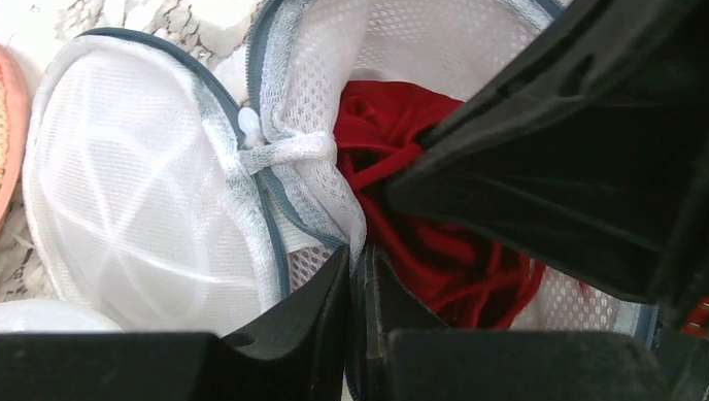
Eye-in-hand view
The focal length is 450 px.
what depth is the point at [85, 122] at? ~0.188 metres
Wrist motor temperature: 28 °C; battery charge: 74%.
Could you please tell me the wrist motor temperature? 28 °C
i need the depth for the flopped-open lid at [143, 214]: ~0.178 metres
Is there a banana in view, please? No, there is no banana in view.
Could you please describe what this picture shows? A close-up view shows black gripper fingers at an open white mesh bag with grey-blue trim and red fabric inside, resting on a speckled, stone-like surface.
